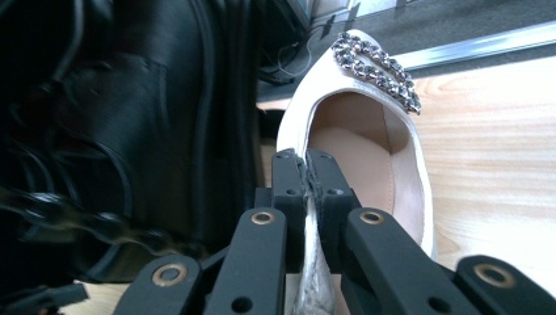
The image puts the jewelled buckle @ (377, 70) at a depth of 14.0cm.
The distance from the camera to point (276, 221) is 7.0cm.
The front-to-back separation from point (102, 131) back to point (409, 53) is 99.0cm.
The image puts the shoe @ (366, 171) at a depth of 16.3cm.
The distance between the camera and point (458, 21) comes out to 111.2cm.
Out of point (251, 232) and point (362, 75), closest to the camera is point (251, 232).
